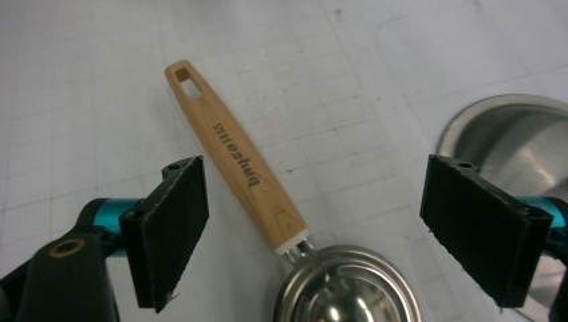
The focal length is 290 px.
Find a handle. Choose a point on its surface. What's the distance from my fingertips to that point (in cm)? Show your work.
Where the fingertips would meet: pixel (306, 177), depth ≈ 11.2 cm
Handle: pixel (237, 158), depth ≈ 14.6 cm
Ahead = object depth - fingertip depth = 14.6 - 11.2 = 3.4 cm
Right of the fingertips ≈ -3.2 cm
Down from the fingertips ≈ -0.7 cm
Straight-line distance = sqrt(ahead^2 + right^2 + down^2) = sqrt(3.4^2 + (-3.2)^2 + (-0.7)^2) = 4.7 cm
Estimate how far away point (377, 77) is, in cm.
20.2
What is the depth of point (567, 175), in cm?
17.2
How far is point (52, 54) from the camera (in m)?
0.196
